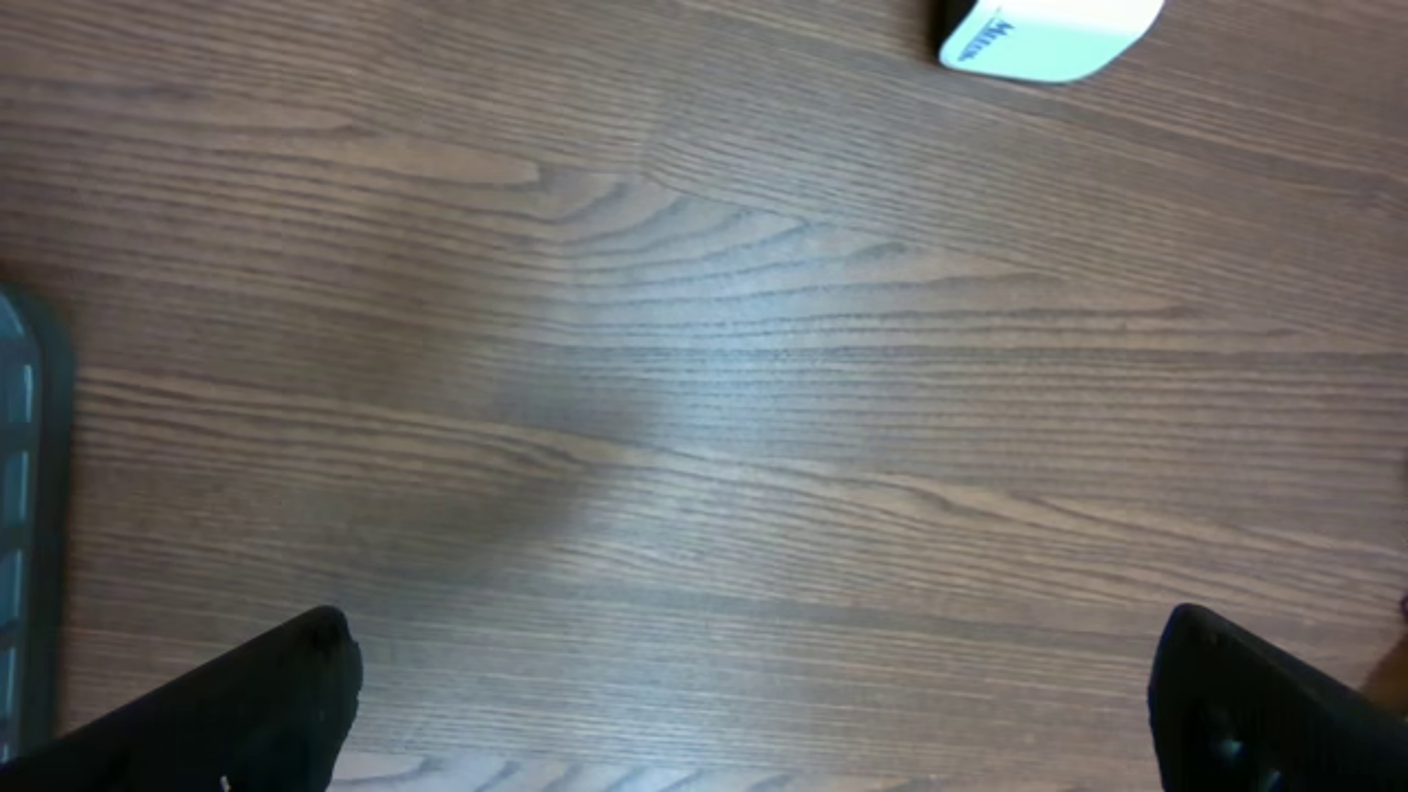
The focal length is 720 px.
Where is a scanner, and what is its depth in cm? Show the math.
Location: (1046, 34)
Opposite edges: (922, 41), (1138, 41)
Size in the image = 1138 − 922 = 216 px
Real size ≈ 9.9 cm
Depth = focal length × real size / size in the image = 720 × 9.9 / 216 = 33.0 cm
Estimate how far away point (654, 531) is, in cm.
35.1
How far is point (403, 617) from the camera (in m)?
0.330
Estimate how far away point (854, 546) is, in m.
0.373
